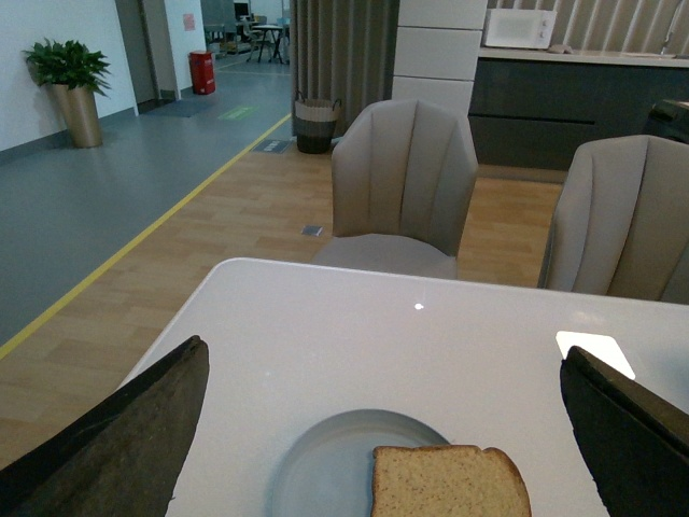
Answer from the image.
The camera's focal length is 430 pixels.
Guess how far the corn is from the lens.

I don't see any corn in this image.

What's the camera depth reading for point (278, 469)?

45 centimeters

